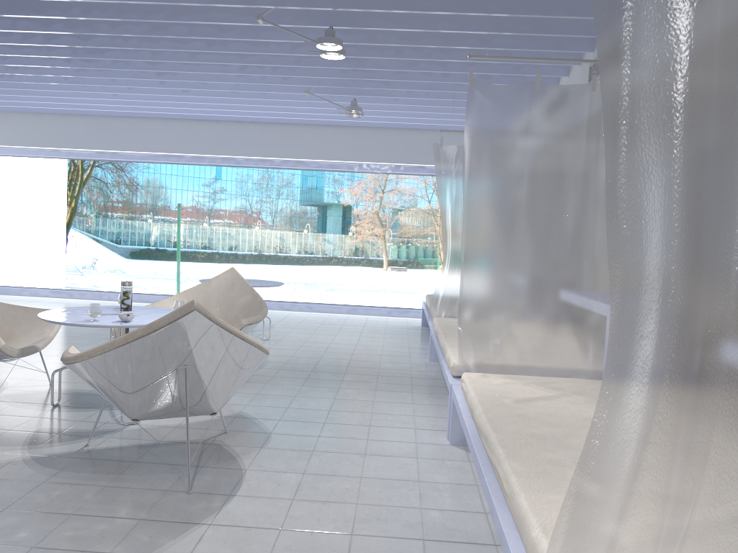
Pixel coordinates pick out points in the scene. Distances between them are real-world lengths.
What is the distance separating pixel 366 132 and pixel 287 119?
1025 mm

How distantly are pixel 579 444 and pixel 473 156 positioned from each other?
5.33 feet

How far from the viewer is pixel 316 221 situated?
10101 millimetres

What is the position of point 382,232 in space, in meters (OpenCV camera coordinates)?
(0.21, -0.70, 10.06)

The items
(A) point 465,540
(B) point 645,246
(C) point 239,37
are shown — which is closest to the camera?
(B) point 645,246

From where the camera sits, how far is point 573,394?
9.08 feet

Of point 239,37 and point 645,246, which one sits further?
point 239,37

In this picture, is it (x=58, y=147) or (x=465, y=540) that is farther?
(x=58, y=147)

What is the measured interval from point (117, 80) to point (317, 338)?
132 inches

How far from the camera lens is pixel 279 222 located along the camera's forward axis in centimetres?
1013

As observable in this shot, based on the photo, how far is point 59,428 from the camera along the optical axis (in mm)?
3221

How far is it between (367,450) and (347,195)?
7.25m

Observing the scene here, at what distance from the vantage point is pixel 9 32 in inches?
203

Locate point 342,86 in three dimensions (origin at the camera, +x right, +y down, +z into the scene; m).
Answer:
(-0.25, -1.81, 6.09)

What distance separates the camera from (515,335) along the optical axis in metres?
3.28

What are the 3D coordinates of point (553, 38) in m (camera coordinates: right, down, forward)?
(1.34, -1.72, 4.62)

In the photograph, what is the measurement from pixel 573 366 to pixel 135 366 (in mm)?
2113

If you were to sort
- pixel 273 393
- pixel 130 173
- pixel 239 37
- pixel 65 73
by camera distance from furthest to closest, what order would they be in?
pixel 130 173, pixel 65 73, pixel 239 37, pixel 273 393

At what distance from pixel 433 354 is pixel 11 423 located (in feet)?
10.7

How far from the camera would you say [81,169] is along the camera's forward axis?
33.6 feet

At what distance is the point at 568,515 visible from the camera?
1142 mm

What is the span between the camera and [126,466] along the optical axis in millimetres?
2758

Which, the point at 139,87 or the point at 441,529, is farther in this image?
the point at 139,87
